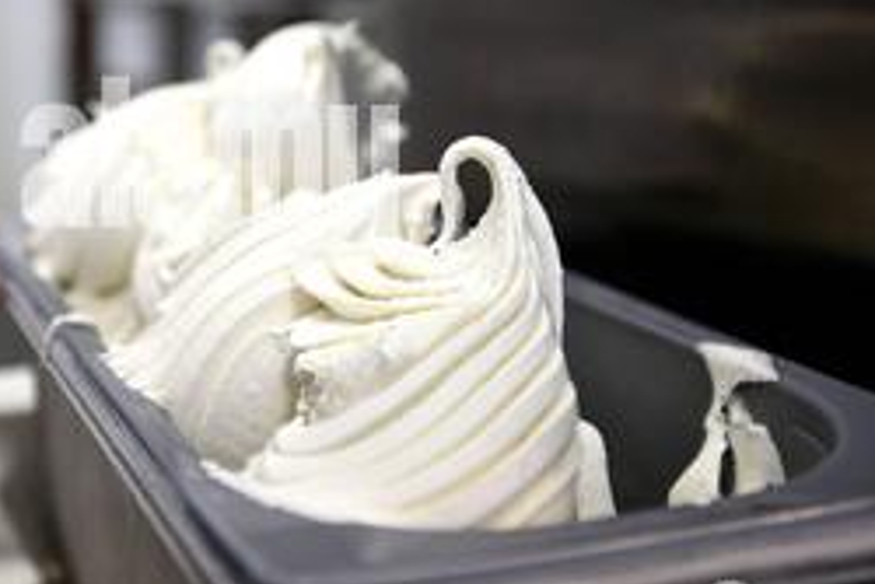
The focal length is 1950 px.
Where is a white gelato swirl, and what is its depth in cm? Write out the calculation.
Position in the image: (383, 358)
Edge pixels: (148, 326), (575, 393)
Span in pixels = √((575 − 148)² + (393 − 326)²) = 432 px
Real span ≈ 11.6 cm
Depth = focal length × real span / span in pixels = 1950 × 11.6 / 432 = 52.4 cm
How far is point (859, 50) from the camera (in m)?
0.598
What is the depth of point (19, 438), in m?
0.853
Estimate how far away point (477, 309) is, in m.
0.520
